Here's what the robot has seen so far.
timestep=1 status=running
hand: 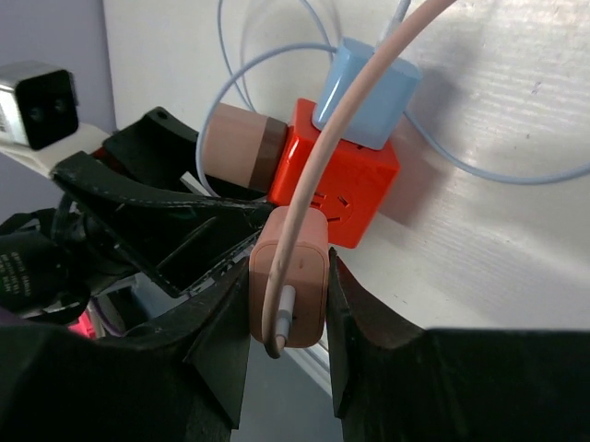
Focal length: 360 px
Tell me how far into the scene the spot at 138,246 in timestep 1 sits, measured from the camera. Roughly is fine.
21 centimetres.
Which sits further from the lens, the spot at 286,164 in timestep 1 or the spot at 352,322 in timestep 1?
The spot at 286,164 in timestep 1.
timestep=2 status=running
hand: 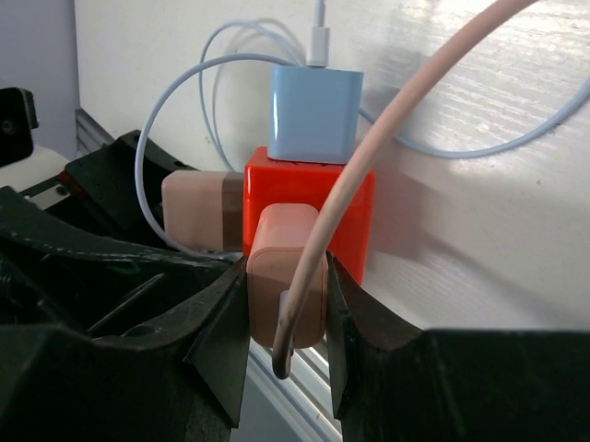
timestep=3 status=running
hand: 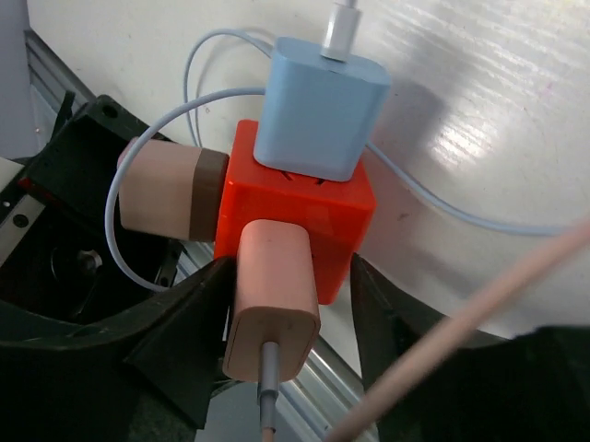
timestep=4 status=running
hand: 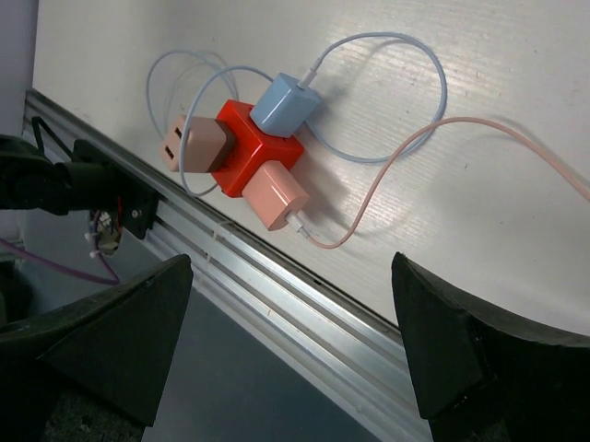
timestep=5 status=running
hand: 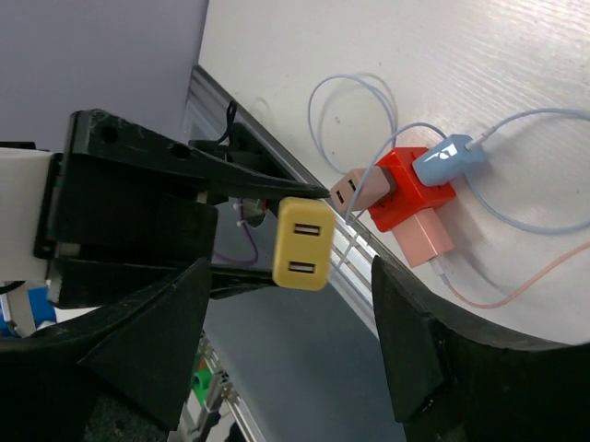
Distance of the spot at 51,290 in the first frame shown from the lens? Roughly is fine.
24 centimetres.
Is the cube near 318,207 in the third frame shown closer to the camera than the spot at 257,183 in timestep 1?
Yep.
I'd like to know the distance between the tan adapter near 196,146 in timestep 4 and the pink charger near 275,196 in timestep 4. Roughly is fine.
7 centimetres.
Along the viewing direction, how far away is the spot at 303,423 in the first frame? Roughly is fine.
38 centimetres.
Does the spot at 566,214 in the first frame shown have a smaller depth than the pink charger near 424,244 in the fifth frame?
Yep.
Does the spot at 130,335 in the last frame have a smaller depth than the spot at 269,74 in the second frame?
Yep.
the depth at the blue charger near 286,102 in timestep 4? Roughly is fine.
28 centimetres.
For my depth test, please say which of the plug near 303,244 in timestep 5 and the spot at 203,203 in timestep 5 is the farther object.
The spot at 203,203 in timestep 5.
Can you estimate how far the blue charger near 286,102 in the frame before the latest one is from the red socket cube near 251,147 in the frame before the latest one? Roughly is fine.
4 centimetres.
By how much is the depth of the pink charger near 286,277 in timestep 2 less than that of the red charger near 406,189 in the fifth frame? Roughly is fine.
19 centimetres.
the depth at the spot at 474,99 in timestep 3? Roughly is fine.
14 centimetres.
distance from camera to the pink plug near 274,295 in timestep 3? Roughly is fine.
11 centimetres.
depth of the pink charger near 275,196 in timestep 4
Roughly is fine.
29 centimetres.
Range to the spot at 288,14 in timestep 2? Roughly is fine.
23 centimetres.
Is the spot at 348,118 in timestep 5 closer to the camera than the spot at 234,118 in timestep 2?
Nope.
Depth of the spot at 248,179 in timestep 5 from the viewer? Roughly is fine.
19 centimetres.
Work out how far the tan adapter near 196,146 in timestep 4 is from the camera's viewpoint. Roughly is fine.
27 centimetres.
